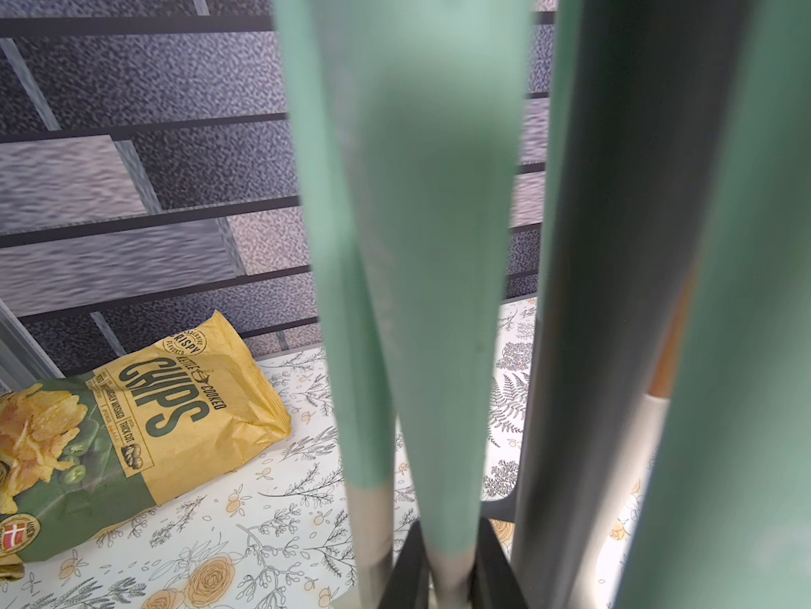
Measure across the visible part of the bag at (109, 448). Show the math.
Actual size ≈ 15.3 cm
Endpoints: (74, 377), (141, 511)
Size in pixels = √((141 - 74)² + (511 - 377)²) = 150 px
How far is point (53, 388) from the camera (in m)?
0.36
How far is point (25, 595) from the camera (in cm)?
32.0
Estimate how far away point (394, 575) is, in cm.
7.4
